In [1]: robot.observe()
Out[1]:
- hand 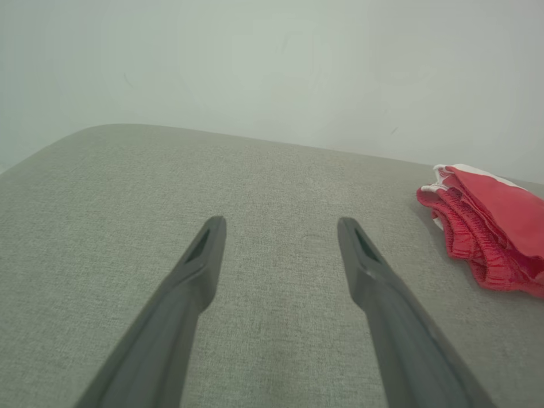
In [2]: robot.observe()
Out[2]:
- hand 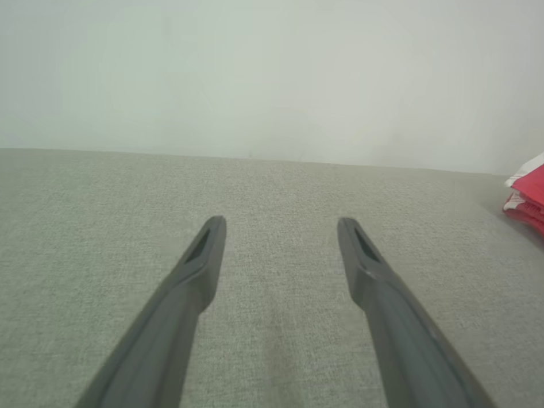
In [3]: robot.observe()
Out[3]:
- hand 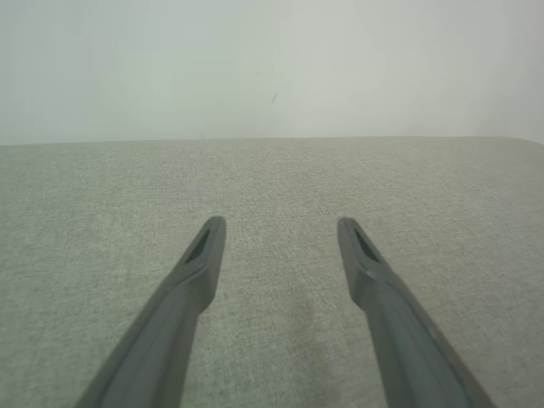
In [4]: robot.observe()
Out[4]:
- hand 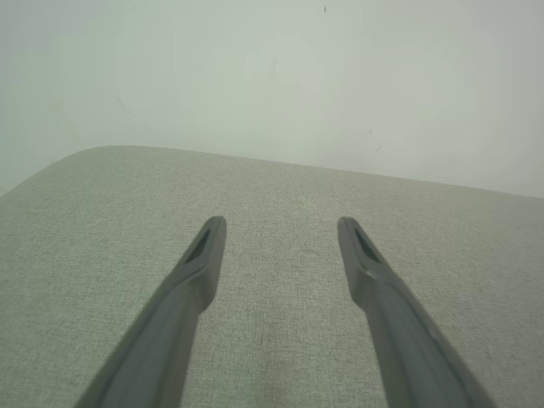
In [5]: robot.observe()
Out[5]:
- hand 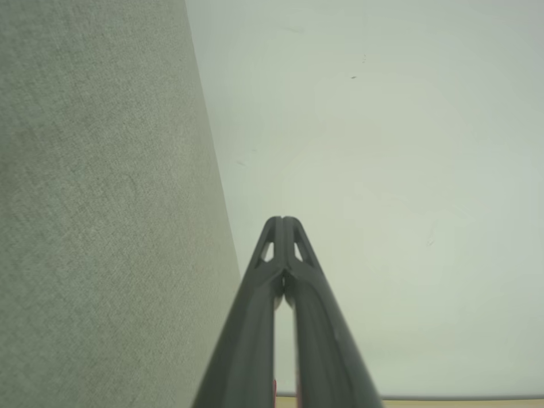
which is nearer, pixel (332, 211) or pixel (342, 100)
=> pixel (342, 100)
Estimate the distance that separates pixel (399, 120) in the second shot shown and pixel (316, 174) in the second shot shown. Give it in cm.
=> 34.3
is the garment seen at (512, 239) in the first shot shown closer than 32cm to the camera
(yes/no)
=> Yes
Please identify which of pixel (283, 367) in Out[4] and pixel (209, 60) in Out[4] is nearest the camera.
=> pixel (283, 367) in Out[4]
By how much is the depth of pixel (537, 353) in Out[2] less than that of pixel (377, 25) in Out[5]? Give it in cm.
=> 33.1
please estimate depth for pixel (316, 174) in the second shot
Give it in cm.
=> 35.7
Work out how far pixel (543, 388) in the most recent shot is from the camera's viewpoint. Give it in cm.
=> 83.4
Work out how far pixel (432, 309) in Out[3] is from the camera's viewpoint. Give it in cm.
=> 14.4
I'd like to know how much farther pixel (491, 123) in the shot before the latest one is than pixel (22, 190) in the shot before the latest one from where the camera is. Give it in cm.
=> 30.1
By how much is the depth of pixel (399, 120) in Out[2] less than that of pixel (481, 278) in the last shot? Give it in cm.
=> 16.7
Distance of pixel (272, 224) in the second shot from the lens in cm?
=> 24.4
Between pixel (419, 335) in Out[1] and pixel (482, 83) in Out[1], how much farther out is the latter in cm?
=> 50.6
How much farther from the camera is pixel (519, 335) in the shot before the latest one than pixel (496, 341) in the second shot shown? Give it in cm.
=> 4.3
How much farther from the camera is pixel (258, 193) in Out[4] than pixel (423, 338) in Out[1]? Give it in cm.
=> 29.4
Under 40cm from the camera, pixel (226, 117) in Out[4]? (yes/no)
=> No
